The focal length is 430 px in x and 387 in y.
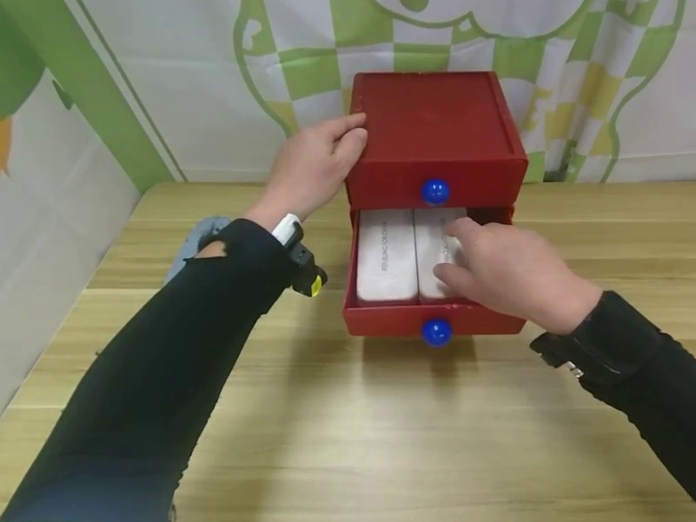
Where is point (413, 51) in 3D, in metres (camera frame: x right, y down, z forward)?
(0.085, -0.305, 0.539)

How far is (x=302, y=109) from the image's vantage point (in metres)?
0.589

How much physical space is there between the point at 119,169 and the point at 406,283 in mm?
513

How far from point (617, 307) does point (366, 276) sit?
25.0 cm

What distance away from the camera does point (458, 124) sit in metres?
0.449

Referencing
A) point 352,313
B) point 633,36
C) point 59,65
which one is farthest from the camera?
point 59,65

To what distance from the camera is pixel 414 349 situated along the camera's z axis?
0.521 meters

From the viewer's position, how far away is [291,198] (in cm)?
37.1

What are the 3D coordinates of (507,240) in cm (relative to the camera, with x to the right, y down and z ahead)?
(13.5, -1.9, 34.5)

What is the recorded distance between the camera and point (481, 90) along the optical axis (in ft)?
1.618

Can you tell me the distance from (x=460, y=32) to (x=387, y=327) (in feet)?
1.330

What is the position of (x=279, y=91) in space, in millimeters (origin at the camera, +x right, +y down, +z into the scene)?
(-88, -245, 563)

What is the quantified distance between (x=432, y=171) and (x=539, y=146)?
32.1 centimetres

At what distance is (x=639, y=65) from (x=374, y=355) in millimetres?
535

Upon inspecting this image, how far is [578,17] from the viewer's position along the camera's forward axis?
0.451 m

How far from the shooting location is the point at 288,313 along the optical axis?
57.1 cm

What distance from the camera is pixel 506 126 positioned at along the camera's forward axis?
0.440 metres

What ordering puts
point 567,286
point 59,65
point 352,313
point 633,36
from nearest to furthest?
point 567,286, point 352,313, point 633,36, point 59,65

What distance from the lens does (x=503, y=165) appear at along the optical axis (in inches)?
16.16

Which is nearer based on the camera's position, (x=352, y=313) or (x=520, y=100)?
(x=352, y=313)

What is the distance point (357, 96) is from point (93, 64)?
13.64 inches

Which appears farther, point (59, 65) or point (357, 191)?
point (59, 65)
